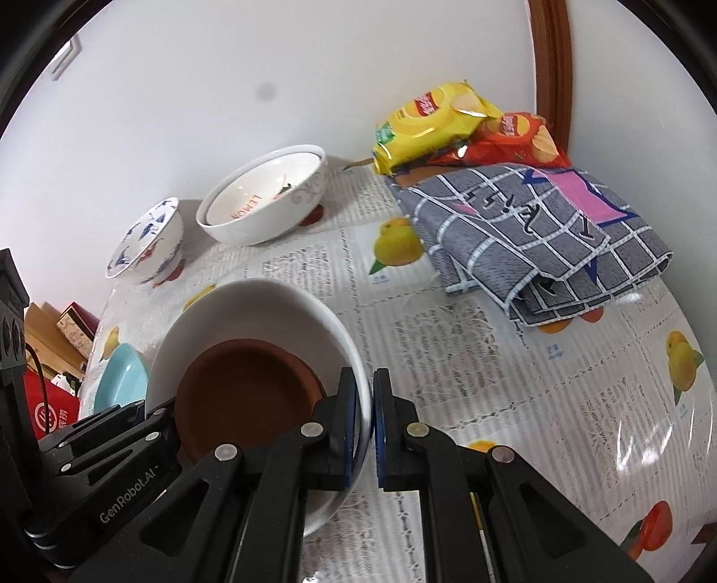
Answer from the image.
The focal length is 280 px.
### Taking 1 in as the threshold, is the surface at (387, 436) beyond it from the camera? Return JSON.
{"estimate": true}

### Tell me how far into the scene the surface at (345, 412) sits, measured from the camera. I need it in inches. Return JSON.
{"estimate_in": 3.3}

### The surface at (390, 132) or the surface at (567, 478), farther from camera? Return JSON.
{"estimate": "surface at (390, 132)"}

### What distance is the surface at (429, 403) from the camera at, in inches? Return JSON.
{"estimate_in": 7.4}

### depth of the surface at (168, 419)
I need it in inches. Return JSON.
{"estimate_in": 3.8}

### Distance of the surface at (227, 321) from the lens, in inches? Return JSON.
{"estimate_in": 5.5}

